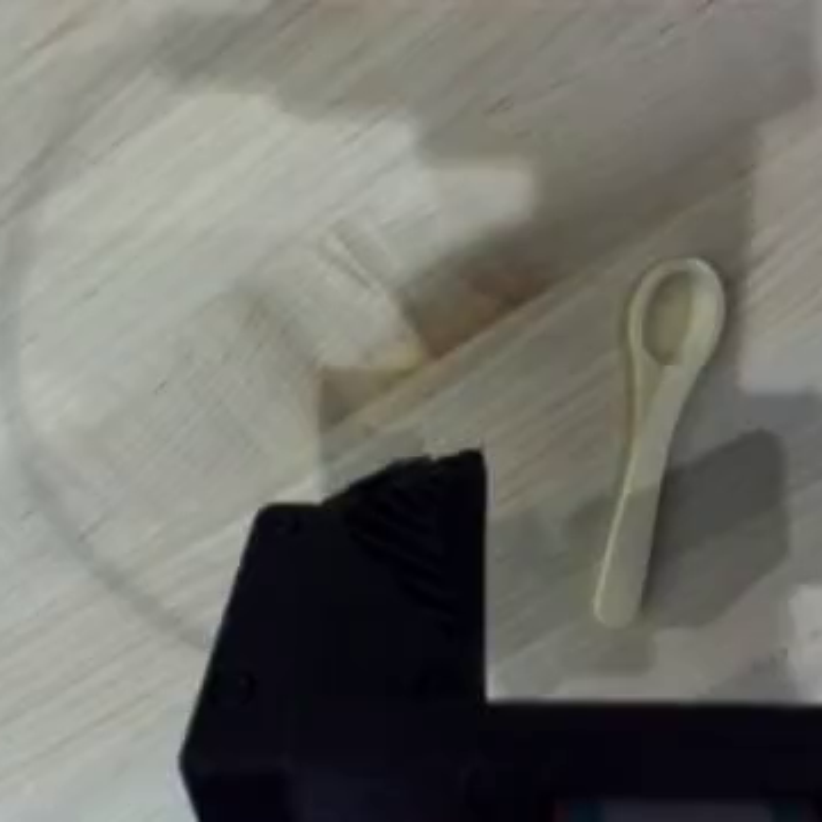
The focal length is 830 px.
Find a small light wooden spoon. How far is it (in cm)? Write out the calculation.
Pixel: (674, 309)
Opposite edges: (599, 619), (690, 258)
Apparent span = sqrt((690 - 599)**2 + (619 - 258)**2) = 372 px
Physical span ~ 11.2 cm
Depth = focal length * physical span / apparent span = 830 * 11.2 / 372 = 25.0 cm
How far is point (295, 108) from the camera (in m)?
0.213
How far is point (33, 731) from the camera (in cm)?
26.3
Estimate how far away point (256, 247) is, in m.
0.223
